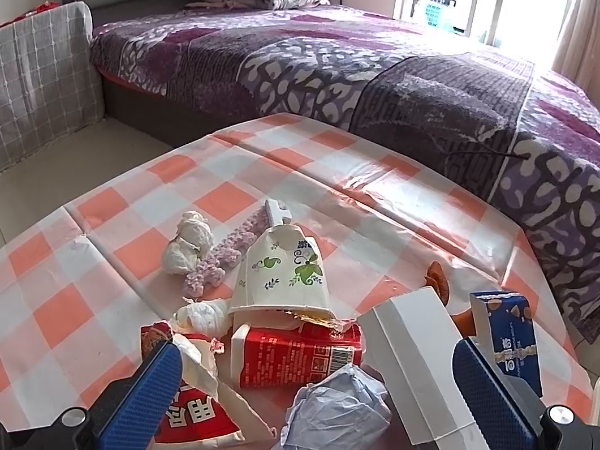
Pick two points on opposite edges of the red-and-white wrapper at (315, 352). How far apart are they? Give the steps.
Physical size ≈ 9.0 cm
Edges: (230, 356), (363, 351)
Size in the image = sqrt((363 - 230)^2 + (356 - 351)^2) = 133 px
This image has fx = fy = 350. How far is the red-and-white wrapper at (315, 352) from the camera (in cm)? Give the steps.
Depth = focal length * physical size / size in the image = 350 * 9.0 / 133 = 23.7 cm
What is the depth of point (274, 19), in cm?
111.2
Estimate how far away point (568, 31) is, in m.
1.437
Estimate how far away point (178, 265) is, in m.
0.289
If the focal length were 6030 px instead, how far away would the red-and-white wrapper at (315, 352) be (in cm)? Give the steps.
Depth = focal length * physical size / size in the image = 6030 * 9.0 / 133 = 408.0 cm
